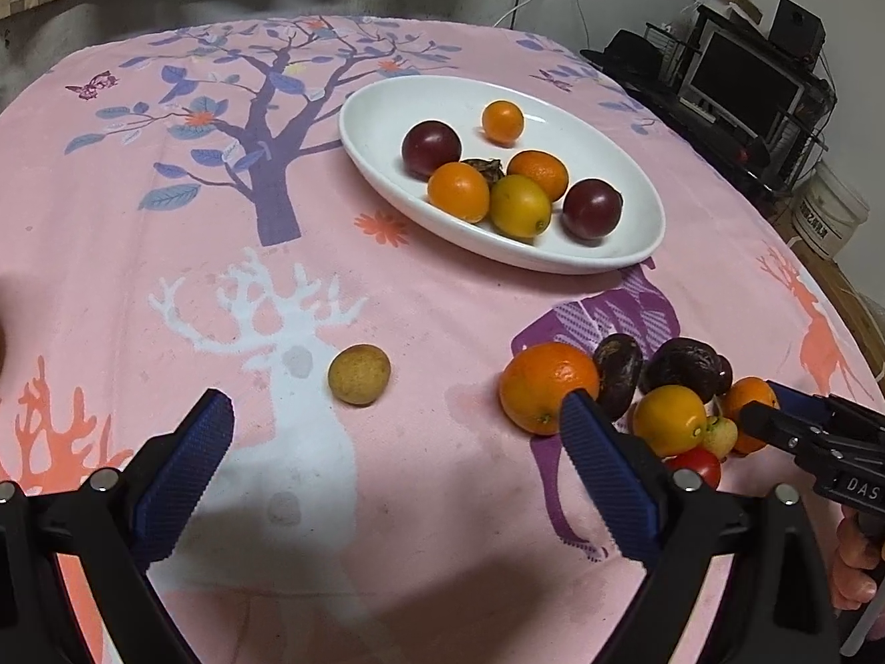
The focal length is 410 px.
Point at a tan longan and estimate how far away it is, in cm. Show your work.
Pixel: (359, 374)
Endpoints: (344, 404), (373, 345)
Span in the image = √((373 − 344)² + (404 − 345)²) = 66 px
True span ≈ 2.7 cm
Depth = focal length × true span ÷ span in the image = 410 × 2.7 ÷ 66 = 16.8 cm
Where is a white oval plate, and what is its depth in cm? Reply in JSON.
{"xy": [381, 108], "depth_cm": 31.8}
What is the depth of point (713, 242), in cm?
30.6
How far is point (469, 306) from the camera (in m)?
0.212
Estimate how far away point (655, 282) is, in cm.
25.5
